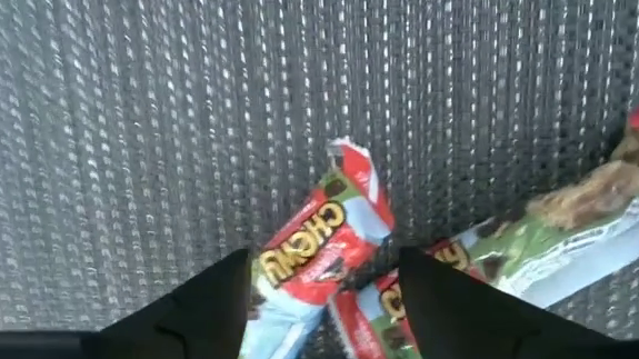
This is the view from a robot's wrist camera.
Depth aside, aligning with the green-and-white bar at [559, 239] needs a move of 2.7 inches to the right and 0.4 inches up.
